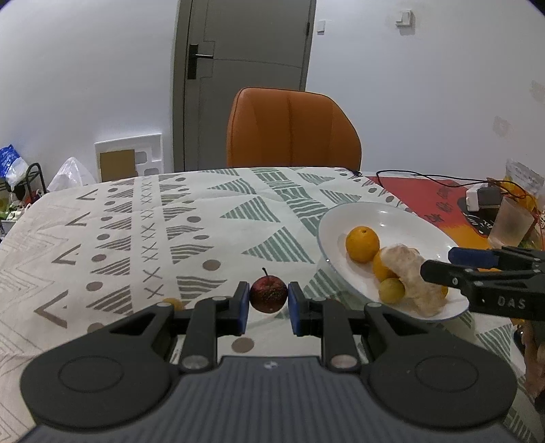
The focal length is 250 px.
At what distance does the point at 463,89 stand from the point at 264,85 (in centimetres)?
124.6

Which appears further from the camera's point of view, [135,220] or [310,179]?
[310,179]

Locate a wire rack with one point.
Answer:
(32, 177)

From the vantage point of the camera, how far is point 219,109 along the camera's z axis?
1.50 metres

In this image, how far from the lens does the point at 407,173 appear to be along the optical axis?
2.155 ft

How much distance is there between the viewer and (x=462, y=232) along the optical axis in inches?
15.86

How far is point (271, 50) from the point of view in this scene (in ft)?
4.53

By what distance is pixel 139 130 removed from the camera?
1.38 metres

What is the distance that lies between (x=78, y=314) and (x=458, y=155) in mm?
1071

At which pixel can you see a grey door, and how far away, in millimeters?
(244,81), 1447 millimeters

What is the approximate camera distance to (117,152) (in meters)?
1.34

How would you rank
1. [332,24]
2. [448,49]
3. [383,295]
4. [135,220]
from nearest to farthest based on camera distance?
1. [383,295]
2. [135,220]
3. [448,49]
4. [332,24]

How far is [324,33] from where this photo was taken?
126.4cm

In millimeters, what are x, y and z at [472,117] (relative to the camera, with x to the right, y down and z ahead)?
(703, -381, 608)

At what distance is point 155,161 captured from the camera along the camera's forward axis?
1496 millimetres

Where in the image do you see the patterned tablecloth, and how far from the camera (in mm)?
[163,222], 316 mm

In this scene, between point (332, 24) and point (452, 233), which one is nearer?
point (452, 233)

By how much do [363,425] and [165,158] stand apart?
1.73 m

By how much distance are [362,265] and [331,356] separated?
0.776 feet

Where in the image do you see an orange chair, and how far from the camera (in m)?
(292, 131), 0.783 m

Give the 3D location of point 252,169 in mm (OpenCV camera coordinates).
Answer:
(-36, -117, 500)
